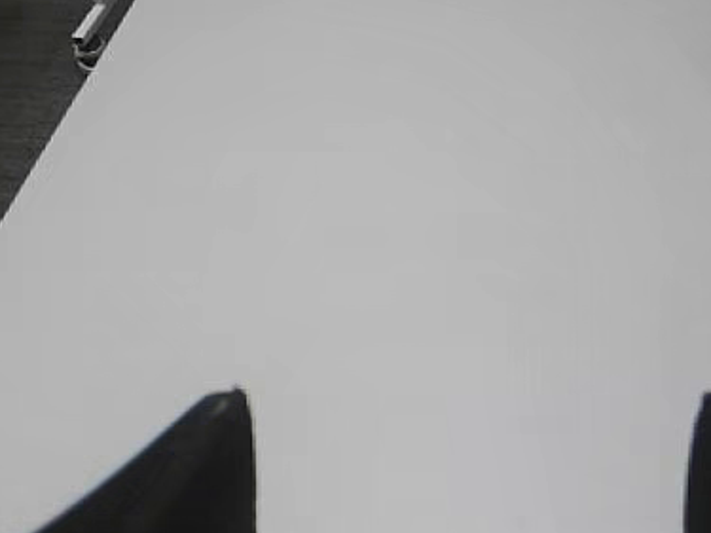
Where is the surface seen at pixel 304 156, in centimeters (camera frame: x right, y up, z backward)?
(-2.8, 6.1, -51.5)

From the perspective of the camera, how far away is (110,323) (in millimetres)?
454

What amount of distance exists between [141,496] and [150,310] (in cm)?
37.1

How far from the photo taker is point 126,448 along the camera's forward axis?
0.409 meters

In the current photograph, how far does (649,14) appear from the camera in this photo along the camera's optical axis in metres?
0.567

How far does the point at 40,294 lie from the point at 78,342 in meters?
0.039

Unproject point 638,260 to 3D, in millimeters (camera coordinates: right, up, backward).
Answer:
(137, 2, -442)

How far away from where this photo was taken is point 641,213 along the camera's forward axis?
46.1 centimetres

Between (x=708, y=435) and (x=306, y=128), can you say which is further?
(x=306, y=128)

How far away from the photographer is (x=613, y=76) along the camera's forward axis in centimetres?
53.1

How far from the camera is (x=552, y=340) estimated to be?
0.418 meters

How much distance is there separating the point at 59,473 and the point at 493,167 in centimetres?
25.4

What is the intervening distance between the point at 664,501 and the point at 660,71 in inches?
10.75

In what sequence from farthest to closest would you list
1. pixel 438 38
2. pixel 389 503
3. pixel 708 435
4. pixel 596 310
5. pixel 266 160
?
pixel 438 38, pixel 266 160, pixel 596 310, pixel 389 503, pixel 708 435

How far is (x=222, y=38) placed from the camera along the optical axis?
23.38 inches

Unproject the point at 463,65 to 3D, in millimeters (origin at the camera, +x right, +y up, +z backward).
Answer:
(65, 121, -553)

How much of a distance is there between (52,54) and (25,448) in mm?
1533

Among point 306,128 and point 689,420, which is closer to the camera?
point 689,420

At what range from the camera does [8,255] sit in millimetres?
491

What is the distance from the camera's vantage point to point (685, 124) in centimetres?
49.9

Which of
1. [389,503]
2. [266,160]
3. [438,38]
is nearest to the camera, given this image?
[389,503]

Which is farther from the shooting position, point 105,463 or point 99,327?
point 99,327

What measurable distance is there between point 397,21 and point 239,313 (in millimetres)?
240
